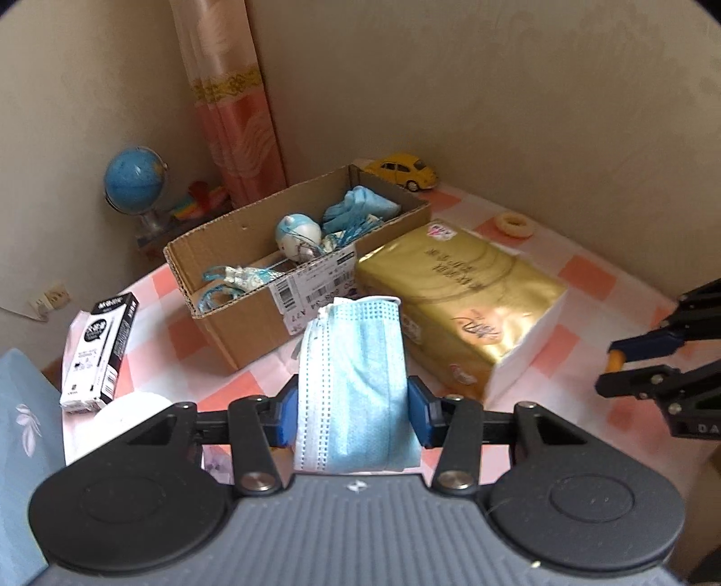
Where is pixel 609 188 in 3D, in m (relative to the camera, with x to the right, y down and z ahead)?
(0.272, -0.123, 0.272)

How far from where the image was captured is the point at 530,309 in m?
0.195

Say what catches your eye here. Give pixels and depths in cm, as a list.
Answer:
- checked tablecloth (586, 271): 29.4 cm
- folded light-blue surgical mask (356, 383): 14.0 cm
- curtain (230, 113): 67.1 cm

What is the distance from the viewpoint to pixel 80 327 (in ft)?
1.117

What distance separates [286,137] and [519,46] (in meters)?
0.649

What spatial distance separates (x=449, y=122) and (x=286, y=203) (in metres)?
0.251

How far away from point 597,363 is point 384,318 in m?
0.196

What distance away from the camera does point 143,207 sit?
848 mm

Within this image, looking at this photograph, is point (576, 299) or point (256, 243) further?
point (256, 243)

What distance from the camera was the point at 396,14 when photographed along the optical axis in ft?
1.116

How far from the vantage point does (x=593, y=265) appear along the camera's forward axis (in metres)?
0.299

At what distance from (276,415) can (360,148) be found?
0.581 m

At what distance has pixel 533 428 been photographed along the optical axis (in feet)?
0.244

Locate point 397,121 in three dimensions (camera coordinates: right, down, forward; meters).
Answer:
(0.064, -0.286, 0.474)

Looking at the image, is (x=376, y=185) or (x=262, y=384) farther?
(x=376, y=185)

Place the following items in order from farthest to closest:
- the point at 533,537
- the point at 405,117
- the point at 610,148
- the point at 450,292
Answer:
the point at 405,117
the point at 610,148
the point at 450,292
the point at 533,537

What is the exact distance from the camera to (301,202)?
361mm

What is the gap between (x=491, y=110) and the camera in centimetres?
34.1
